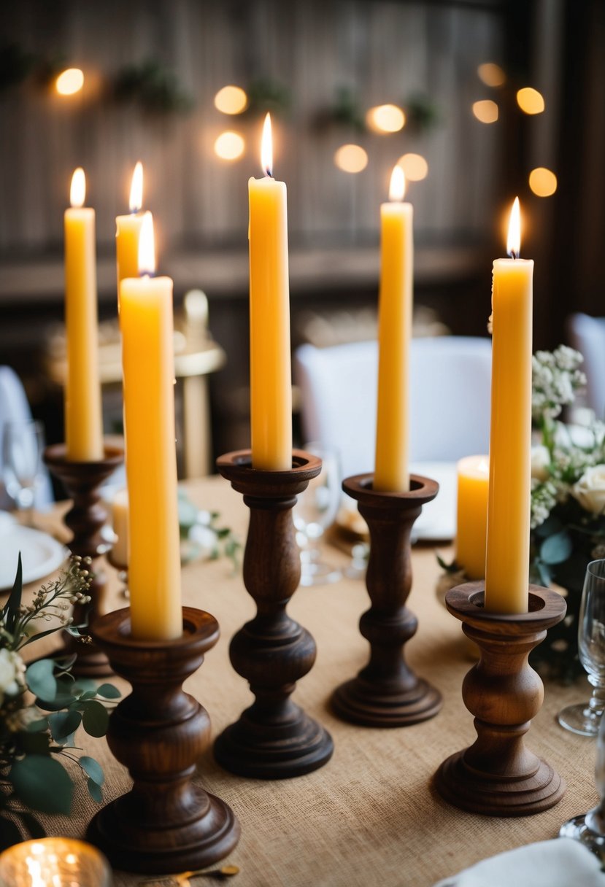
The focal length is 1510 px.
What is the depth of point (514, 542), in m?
1.46
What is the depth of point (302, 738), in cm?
155.2
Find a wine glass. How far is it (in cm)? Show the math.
Location: (318, 516)
Endpoints: (311, 584), (325, 446)
Apparent size = √((325 - 311)² + (584 - 446)²) = 139 px
Actual size ≈ 18.6 cm
Depth = focal length × actual size / apparent size = 1510 × 18.6 / 139 = 202.1 cm
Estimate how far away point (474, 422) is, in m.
2.93
